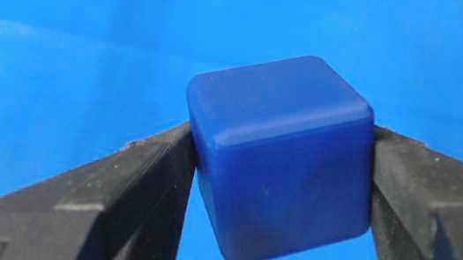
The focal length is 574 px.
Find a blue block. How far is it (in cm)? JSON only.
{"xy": [280, 154], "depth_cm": 13.3}
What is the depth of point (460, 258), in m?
0.08
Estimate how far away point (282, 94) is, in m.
0.14
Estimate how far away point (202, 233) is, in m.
0.45
